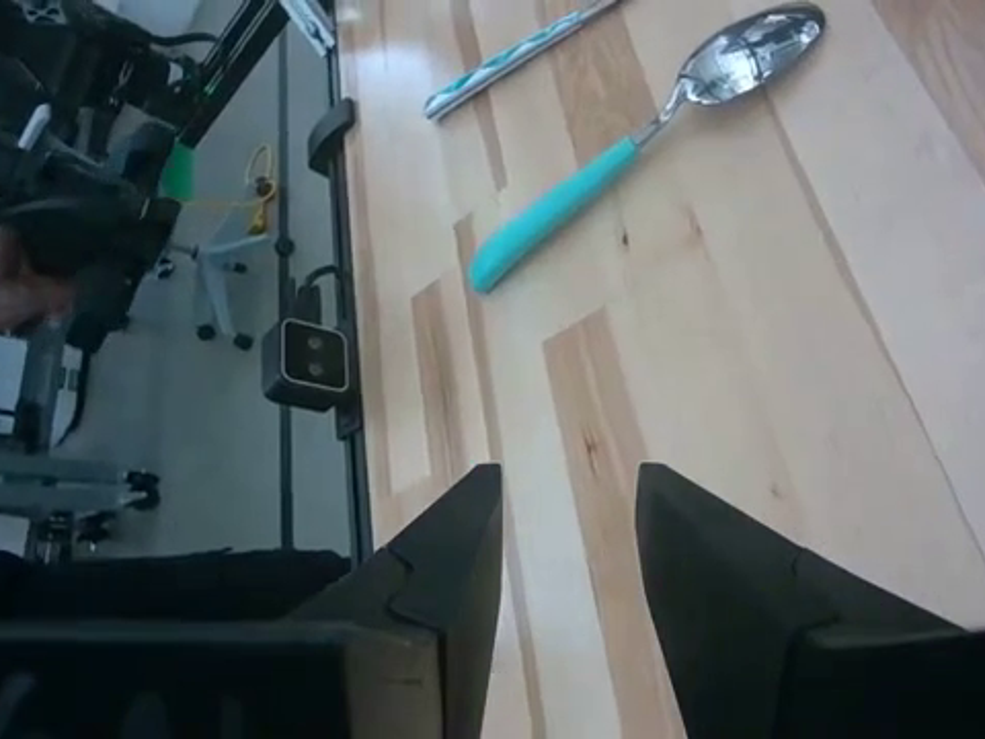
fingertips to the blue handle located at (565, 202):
9 inches
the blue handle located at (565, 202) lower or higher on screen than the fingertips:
Higher
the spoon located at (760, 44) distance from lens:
10 inches
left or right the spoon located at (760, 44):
Right
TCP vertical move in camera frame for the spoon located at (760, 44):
Up
